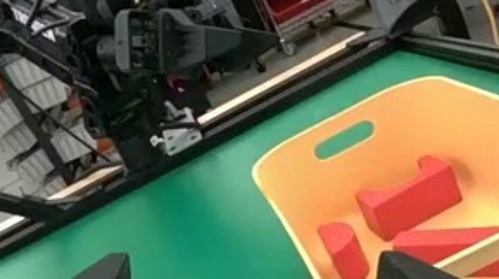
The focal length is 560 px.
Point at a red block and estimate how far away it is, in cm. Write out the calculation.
Location: (408, 204)
Edge pixels: (367, 219), (454, 172)
Apparent size = sqrt((454 - 367)**2 + (219 - 172)**2) = 99 px
Real size ~ 6.3 cm
Depth = focal length * real size / apparent size = 560 * 6.3 / 99 = 35.6 cm
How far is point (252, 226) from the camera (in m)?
0.497
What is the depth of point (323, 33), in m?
3.906
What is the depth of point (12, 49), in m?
0.785
